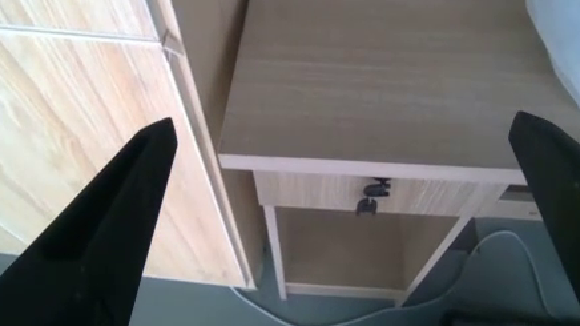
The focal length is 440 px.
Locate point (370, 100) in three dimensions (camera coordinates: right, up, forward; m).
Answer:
(0.087, 0.068, 0.484)

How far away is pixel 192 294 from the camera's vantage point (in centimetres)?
108.2

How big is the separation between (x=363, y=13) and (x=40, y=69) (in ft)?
1.227

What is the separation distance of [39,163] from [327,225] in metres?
0.628

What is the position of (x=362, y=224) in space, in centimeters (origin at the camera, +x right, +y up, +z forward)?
(16.9, -14.6, 104.9)

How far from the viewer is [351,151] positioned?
0.449 m

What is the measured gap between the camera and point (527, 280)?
1.083 m

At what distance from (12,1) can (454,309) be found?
1.041 metres

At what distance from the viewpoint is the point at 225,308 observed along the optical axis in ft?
3.489

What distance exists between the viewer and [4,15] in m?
0.379

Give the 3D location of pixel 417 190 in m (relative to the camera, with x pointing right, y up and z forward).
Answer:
(0.147, -0.033, 0.515)

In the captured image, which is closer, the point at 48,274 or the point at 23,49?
the point at 48,274

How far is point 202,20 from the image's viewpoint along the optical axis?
1.495 feet

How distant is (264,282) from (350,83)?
0.720 metres

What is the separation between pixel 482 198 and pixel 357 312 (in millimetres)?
619

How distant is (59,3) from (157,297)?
860 mm

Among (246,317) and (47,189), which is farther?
(246,317)

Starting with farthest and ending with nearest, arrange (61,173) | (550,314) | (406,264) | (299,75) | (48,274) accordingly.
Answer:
(550,314) > (406,264) > (61,173) > (299,75) > (48,274)

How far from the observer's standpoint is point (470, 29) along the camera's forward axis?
54.4cm

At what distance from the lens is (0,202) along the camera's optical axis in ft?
2.498

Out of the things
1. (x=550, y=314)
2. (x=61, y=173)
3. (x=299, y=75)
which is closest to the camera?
(x=299, y=75)

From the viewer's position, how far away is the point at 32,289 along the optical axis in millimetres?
77

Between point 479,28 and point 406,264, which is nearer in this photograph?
point 479,28
